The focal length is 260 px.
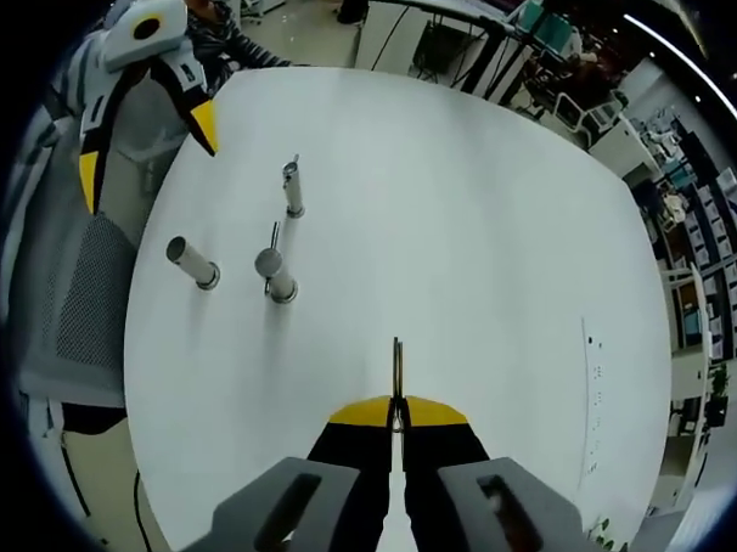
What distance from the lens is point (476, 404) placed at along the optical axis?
0.21 meters

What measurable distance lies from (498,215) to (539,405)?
0.784ft

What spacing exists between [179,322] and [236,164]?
0.18 metres

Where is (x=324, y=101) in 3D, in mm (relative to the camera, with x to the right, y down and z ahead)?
(-69, -255, 311)

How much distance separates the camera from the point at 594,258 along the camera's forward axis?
12.52 inches

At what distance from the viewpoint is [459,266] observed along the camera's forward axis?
10.09 inches

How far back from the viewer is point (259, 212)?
23.9 centimetres

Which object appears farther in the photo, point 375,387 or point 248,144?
point 248,144

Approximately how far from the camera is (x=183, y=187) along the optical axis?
23.3cm

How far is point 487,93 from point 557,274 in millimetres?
1717

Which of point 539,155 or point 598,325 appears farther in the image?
point 539,155

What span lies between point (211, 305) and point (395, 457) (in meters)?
0.21

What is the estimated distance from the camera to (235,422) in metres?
0.17

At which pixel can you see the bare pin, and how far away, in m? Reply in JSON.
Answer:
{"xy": [193, 263], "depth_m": 0.168}

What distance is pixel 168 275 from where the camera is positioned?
201 mm

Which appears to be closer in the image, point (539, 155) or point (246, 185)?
point (246, 185)

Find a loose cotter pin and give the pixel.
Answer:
(397, 365)

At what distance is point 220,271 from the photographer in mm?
213

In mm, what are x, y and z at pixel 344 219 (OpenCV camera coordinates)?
(-24, -56, 251)
